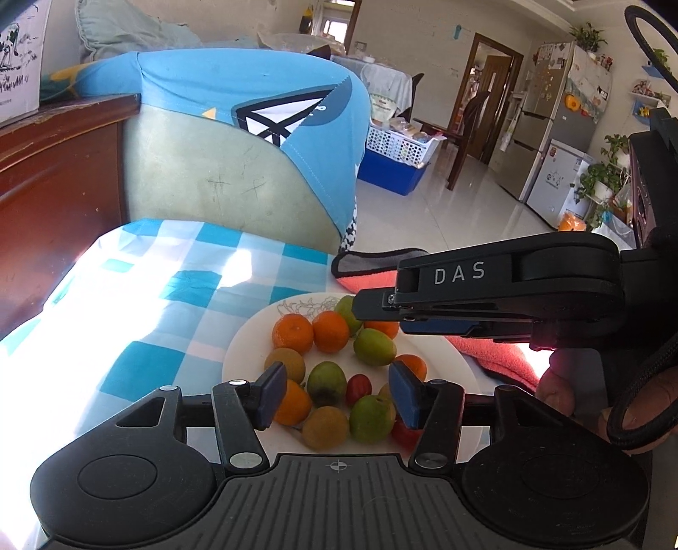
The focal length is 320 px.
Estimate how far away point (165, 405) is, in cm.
7.8
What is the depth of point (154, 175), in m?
0.342
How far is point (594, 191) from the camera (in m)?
1.736
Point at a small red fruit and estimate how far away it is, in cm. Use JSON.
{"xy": [358, 387], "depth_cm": 21.4}
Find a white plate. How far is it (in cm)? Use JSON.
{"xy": [246, 339], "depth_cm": 23.7}
